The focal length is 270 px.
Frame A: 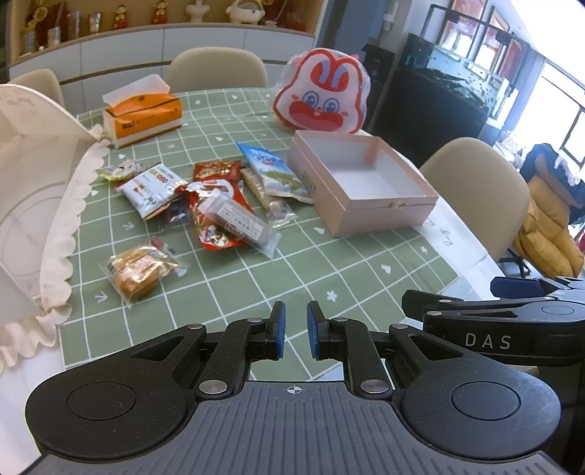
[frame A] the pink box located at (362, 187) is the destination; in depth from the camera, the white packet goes farther
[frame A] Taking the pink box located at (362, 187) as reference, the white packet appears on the left side in the photo.
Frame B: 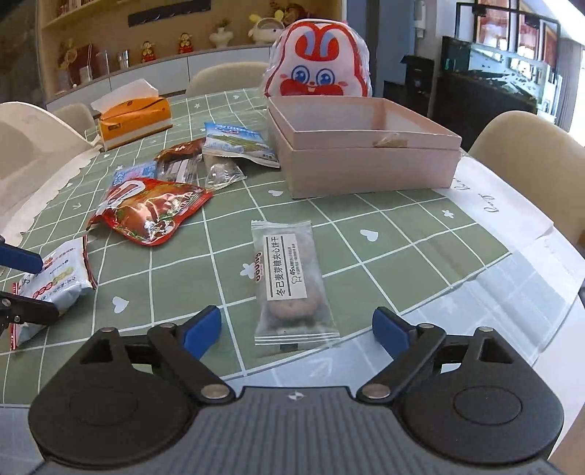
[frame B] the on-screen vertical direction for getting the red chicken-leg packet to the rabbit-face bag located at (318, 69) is up
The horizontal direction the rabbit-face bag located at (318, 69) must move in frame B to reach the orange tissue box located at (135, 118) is left.
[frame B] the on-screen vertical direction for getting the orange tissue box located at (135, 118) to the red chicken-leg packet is down
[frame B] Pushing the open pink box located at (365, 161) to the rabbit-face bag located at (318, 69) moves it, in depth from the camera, farther
